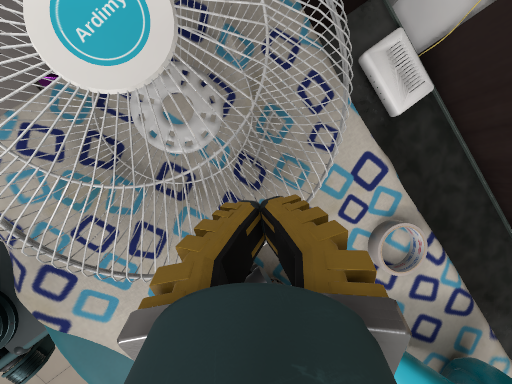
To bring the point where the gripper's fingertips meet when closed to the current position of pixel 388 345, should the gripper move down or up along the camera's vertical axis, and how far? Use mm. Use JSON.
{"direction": "down", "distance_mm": 16}

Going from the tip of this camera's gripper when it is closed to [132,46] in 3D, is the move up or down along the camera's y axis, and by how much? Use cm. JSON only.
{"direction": "up", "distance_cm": 11.8}

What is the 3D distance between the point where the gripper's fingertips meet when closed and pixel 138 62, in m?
0.137

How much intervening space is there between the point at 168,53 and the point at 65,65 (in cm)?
6.5

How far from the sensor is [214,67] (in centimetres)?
26.5

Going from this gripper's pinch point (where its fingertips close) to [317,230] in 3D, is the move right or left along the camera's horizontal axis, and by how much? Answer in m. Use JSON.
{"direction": "right", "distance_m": 0.023}

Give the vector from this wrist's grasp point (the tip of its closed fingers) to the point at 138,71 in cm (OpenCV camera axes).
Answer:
(-8.3, -10.3, 0.5)

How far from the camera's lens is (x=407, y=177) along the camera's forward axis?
1.488 feet

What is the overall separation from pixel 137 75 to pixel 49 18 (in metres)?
0.060

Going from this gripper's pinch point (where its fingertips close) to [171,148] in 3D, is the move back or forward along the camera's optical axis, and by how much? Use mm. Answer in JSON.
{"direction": "forward", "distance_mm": 153}

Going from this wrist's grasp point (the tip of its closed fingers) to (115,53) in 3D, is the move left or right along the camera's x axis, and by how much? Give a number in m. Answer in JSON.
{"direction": "left", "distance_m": 0.097}

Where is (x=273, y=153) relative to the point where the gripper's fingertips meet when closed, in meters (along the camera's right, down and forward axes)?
(0.023, -0.084, 0.171)

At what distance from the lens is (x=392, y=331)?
0.043 m

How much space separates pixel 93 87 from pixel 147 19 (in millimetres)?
57

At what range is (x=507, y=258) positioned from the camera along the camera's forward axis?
502 mm

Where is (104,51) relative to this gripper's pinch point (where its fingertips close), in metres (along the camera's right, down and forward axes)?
(-0.103, -0.114, 0.002)

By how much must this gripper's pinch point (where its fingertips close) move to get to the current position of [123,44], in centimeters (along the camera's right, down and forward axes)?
(-9.2, -11.9, 0.3)

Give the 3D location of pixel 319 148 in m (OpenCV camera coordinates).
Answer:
(0.104, -0.071, 0.294)

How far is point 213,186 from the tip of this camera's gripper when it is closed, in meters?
0.182

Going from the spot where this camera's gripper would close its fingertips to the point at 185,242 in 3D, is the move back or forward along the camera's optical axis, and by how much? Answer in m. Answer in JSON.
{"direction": "back", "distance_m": 0.029}
